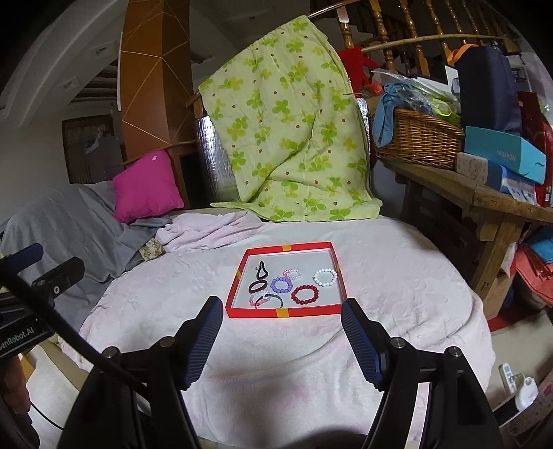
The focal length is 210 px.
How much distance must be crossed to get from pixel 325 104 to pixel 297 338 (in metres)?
1.069

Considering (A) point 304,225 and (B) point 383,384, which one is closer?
(B) point 383,384

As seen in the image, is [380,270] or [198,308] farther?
[380,270]

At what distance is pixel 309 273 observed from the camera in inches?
21.89

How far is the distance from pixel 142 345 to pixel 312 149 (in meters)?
1.115

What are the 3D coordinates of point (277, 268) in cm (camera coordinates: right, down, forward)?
(-0.8, 7.3, 59.4)

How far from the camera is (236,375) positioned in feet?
1.051

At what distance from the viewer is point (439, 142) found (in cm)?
56.7

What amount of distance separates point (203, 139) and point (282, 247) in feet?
3.131

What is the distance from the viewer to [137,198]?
33.78 inches

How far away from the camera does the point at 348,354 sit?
1.086ft

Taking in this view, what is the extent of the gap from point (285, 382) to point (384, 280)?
0.358m

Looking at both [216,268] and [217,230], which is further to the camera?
[217,230]

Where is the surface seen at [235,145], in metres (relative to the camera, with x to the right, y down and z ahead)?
(-0.251, -0.551, 1.090)

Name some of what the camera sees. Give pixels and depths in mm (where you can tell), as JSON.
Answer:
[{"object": "wicker basket", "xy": [418, 142], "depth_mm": 611}, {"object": "quilt", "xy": [287, 138], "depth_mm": 1002}, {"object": "wooden bench", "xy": [484, 197]}, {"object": "blanket-covered table", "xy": [397, 276], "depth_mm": 501}, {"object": "cushion", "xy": [147, 187], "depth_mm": 885}, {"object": "shallow tray", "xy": [287, 313], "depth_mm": 428}]

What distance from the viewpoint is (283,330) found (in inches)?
15.97

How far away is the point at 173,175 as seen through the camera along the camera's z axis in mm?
992

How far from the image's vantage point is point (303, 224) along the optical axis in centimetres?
87.3
